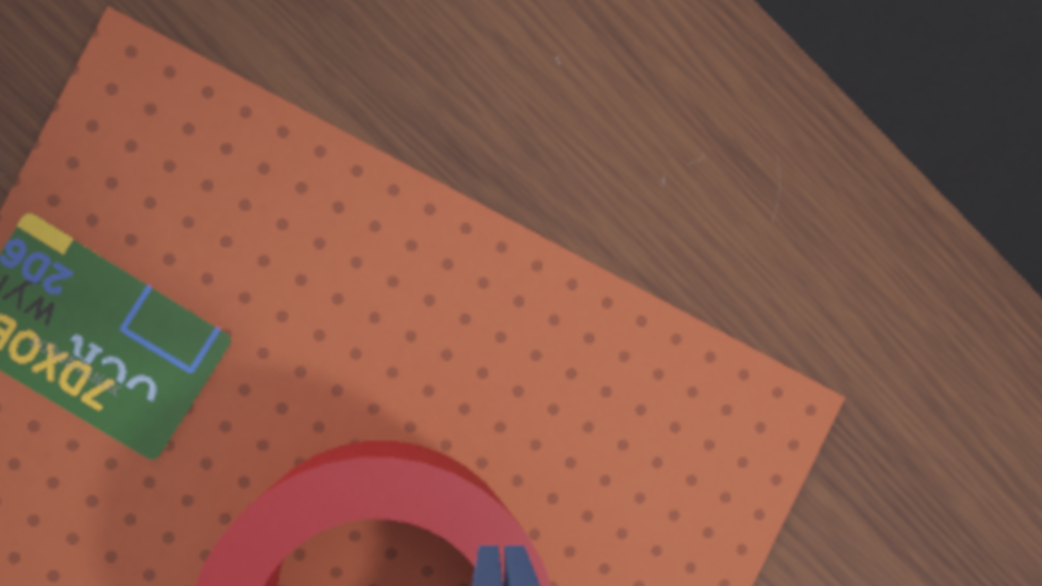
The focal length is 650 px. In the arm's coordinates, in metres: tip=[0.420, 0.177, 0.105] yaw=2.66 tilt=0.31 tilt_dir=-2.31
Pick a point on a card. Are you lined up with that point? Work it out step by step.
Card: pixel (89, 337)
Going straight down, the gripper lands at: (477, 522)
Gap right in the image ≈ -0.134 m
Gap up in the image ≈ 0.061 m
Image right, in the arm's axes = (cos(yaw), sin(yaw)) = (cos(2.66), sin(2.66)) = (-0.886, 0.463)
Image up, in the arm's axes = (-sin(yaw), cos(yaw)) = (-0.463, -0.886)
Move = gap right × image right + gap up × image up = -0.134 × (-0.886, 0.463) + 0.061 × (-0.463, -0.886) = (0.090, -0.116) m
Target = tip + move = (0.420, 0.177) + (0.090, -0.116) = (0.510, 0.061) m
Distance to move = √(0.090² + (-0.116)²) = 0.147 m
Lined up (within 0.02 m)? 0.147 ≥ 0.02, so no
